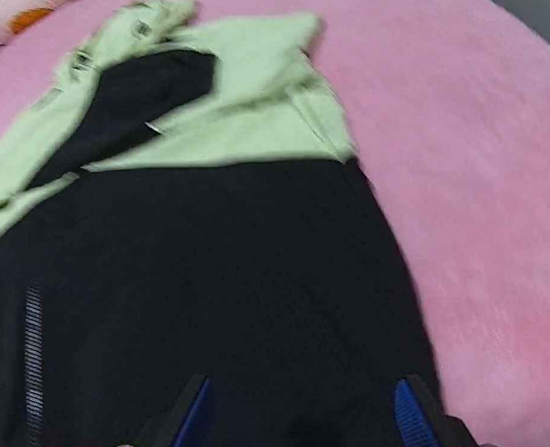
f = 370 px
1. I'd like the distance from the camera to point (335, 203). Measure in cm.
About 24.7 cm
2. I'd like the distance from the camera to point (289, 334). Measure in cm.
About 19.9 cm
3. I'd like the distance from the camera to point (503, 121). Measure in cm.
About 27.7 cm
